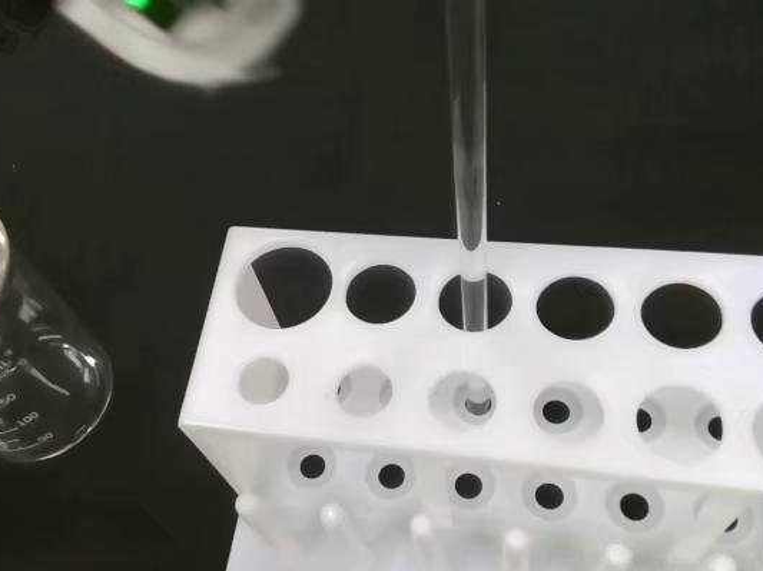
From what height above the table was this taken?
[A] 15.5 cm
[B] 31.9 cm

[B] 31.9 cm

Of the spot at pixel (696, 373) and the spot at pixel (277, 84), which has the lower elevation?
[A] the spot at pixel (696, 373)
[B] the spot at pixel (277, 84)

[B] the spot at pixel (277, 84)

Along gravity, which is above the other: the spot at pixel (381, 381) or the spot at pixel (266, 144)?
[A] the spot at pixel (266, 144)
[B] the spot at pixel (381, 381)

[B] the spot at pixel (381, 381)

